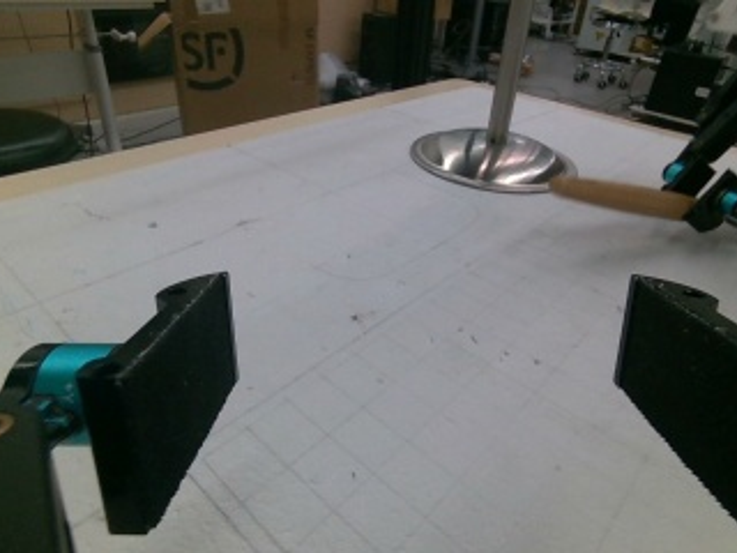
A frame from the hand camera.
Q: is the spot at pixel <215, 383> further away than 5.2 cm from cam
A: Yes.
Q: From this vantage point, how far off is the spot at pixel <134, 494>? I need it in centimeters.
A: 6.7
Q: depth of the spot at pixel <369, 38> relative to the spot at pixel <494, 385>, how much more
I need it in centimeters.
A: 281.1
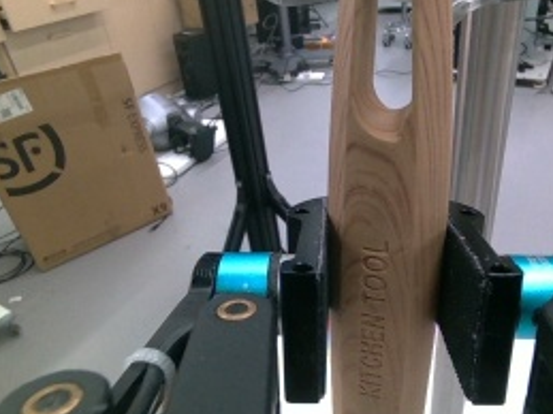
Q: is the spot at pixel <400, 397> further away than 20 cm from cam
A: No.
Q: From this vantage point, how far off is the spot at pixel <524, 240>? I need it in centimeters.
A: 153.6
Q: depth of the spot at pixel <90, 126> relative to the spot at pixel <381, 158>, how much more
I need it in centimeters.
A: 155.1
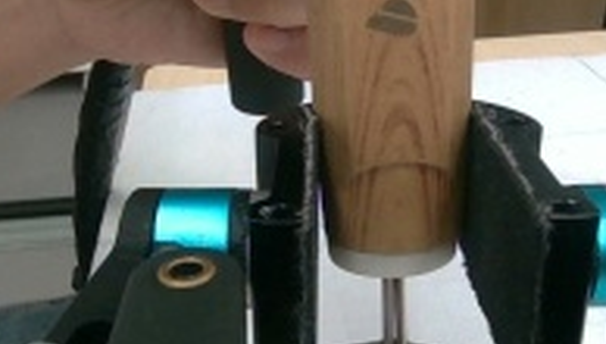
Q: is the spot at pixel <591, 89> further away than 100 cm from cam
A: No.
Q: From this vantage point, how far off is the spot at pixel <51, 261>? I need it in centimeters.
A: 154.7
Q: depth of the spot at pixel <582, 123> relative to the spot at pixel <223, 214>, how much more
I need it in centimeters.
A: 39.5
